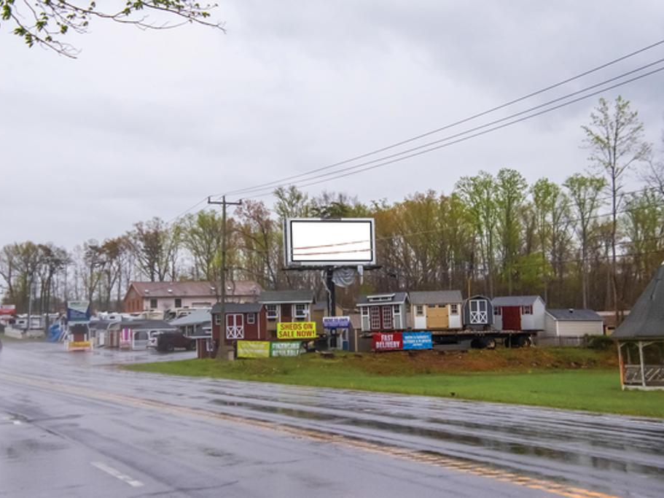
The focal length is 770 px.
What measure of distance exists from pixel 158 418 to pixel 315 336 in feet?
156

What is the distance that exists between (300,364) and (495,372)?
46.7ft

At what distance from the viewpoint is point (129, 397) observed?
2828 cm

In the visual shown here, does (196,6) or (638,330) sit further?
(638,330)

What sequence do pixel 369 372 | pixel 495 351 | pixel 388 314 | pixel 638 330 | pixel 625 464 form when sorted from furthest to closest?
pixel 388 314 > pixel 495 351 > pixel 369 372 > pixel 638 330 > pixel 625 464

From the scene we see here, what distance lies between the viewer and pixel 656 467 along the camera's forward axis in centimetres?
1239

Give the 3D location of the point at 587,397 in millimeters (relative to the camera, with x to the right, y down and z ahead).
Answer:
(10364, 6025, 31098)

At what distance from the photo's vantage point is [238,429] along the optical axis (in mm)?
18030

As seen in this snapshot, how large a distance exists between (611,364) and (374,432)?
162 ft

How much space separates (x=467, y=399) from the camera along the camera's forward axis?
95.9 ft

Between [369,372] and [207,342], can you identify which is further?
[207,342]

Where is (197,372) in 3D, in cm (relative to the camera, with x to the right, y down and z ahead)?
(-903, 830, 5140)

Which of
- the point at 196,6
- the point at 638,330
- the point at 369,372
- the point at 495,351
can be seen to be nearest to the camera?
the point at 196,6

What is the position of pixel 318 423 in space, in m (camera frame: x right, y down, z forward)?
(-0.33, 4.37, 19.27)

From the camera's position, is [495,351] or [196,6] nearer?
[196,6]

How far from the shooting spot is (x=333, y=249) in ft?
222

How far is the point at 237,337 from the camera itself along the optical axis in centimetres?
7918

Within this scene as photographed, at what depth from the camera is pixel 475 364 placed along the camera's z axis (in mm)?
58474

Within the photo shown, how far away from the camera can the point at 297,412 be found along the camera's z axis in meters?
22.4

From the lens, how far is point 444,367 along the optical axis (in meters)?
56.6

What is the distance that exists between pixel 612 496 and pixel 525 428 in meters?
8.55

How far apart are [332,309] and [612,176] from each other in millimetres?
26559

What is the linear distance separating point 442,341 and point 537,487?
58.9 m
